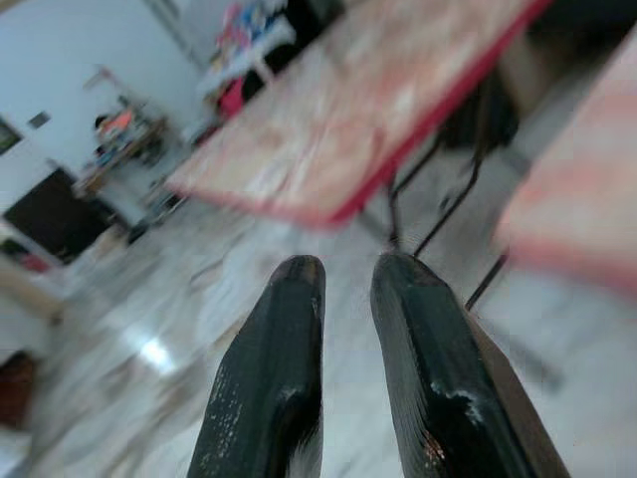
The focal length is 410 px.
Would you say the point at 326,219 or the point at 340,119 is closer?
the point at 326,219

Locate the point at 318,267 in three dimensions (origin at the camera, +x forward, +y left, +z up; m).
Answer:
(0.091, 0.001, -0.007)

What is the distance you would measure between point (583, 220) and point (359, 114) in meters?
0.35

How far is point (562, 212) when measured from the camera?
0.22 m

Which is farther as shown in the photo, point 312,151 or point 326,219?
point 312,151

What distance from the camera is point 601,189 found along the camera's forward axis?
220 millimetres

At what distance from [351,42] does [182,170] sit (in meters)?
0.49

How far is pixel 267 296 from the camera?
77 millimetres

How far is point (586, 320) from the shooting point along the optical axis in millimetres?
925

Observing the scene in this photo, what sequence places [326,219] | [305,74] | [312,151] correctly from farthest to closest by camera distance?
[305,74] → [312,151] → [326,219]

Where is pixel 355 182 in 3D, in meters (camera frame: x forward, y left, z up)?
(0.382, -0.031, 0.053)

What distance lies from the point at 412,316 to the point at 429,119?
1.254ft

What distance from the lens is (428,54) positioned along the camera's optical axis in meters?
0.54

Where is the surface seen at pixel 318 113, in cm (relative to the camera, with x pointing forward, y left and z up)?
(63.6, 0.6, 19.8)

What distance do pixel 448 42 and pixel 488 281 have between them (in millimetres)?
641

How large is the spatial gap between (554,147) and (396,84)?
0.29 m

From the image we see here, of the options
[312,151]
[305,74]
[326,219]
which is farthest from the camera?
[305,74]

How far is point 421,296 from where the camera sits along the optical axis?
2.85 inches

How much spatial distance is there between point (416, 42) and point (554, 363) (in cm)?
74.3

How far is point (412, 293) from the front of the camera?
0.07 metres

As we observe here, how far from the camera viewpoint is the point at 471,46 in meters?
0.47

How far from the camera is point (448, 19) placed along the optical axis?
61.8 cm
